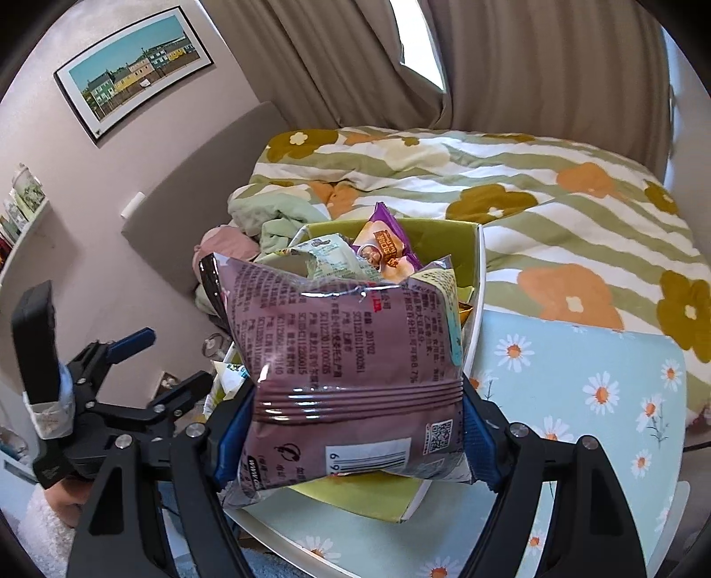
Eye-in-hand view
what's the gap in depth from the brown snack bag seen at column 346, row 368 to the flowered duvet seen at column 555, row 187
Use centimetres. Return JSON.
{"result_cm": 54.5}
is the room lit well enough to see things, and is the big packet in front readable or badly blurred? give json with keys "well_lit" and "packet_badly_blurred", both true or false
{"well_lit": true, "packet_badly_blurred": false}
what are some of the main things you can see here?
a gripper, shiny packets, an open box, a bed, curtains, a framed picture
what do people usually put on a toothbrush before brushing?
toothpaste
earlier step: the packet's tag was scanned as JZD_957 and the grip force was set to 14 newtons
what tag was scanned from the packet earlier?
the scanned tag was JZD_957.
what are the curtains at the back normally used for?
they're used to block light and give privacy at a window.
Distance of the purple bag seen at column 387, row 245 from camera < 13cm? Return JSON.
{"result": false}
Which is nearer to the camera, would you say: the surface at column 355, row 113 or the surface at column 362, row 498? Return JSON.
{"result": "surface at column 362, row 498"}
